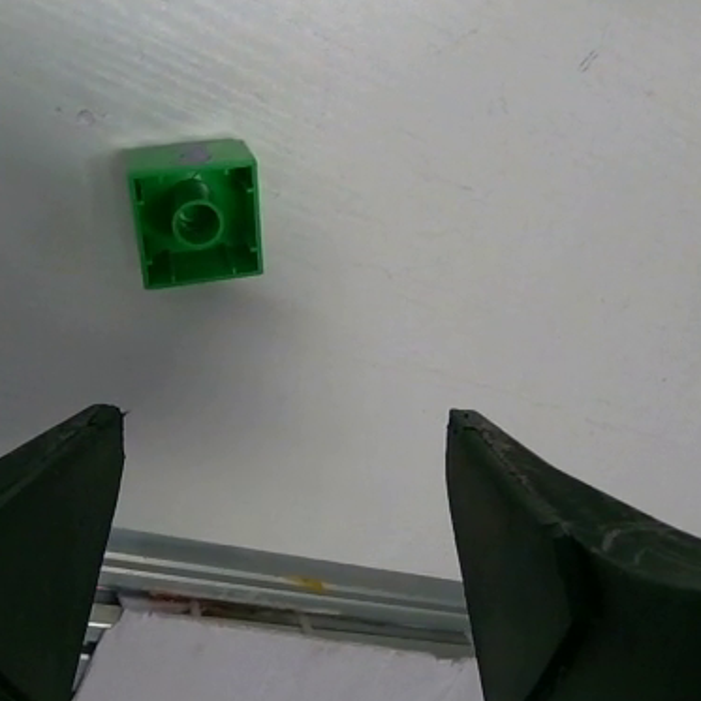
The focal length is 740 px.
The distance between the lens and the green brick located at (194, 192) is 7in.
